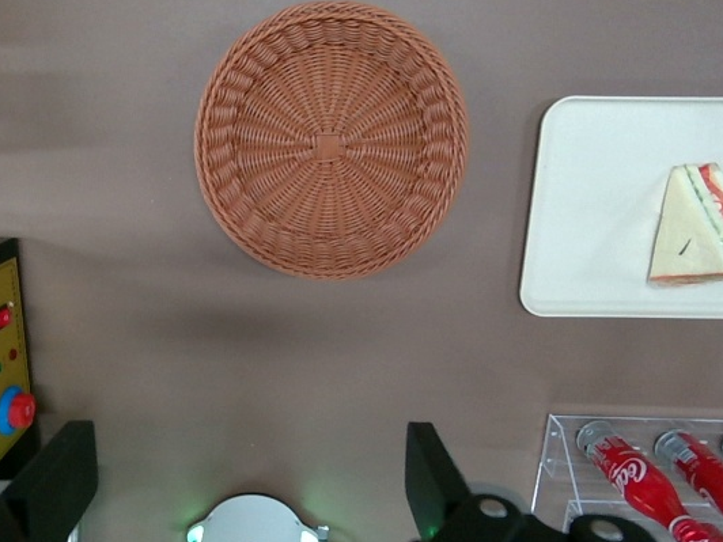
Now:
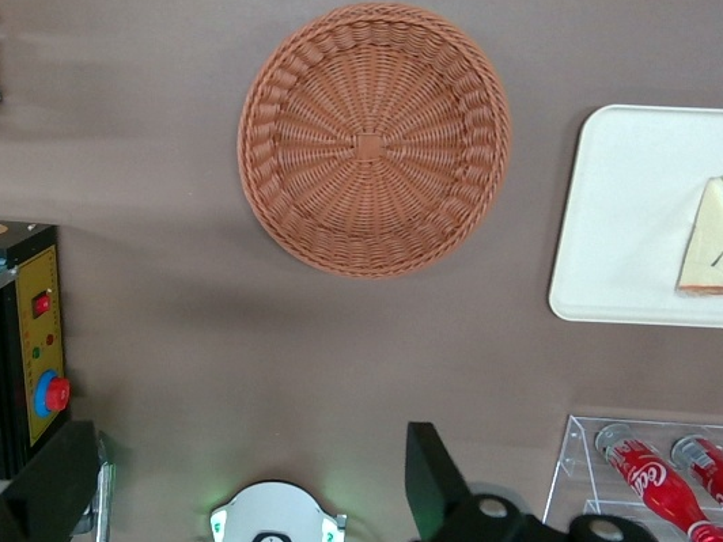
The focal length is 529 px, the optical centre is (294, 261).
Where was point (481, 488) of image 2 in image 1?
on the gripper
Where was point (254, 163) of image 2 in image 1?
[212, 167]
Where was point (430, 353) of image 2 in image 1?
[403, 356]
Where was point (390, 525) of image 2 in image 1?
[374, 535]
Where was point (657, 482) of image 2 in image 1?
[636, 478]
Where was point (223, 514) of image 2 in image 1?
[200, 530]
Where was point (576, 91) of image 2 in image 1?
[534, 84]
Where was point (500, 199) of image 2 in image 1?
[465, 195]
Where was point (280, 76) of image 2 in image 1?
[235, 78]
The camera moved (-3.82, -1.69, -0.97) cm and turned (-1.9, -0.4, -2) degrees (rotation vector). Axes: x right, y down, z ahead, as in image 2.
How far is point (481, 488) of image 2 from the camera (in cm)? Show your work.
Match in image 1: it moves with the camera, so can't triangulate
Depth ≈ 76.2 cm
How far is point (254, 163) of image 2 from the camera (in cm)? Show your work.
Match in image 1: (212, 167)
Lens distortion: small
With the camera's turn undone = (212, 167) rotated by (1.9, 0.4, 2) degrees = (219, 146)
Disparity in x = 219 − 254 = -35 px
Pixels from centre = 219 − 294 = -75 px
Depth = (focal length × move right − pixels from centre × move ahead) / disparity = (529 × (-3.82) − (-75) × (-0.97)) / (-35) = (-2020.78 − 72.75) / (-35) = -2093.53 / (-35) = 59.8 cm
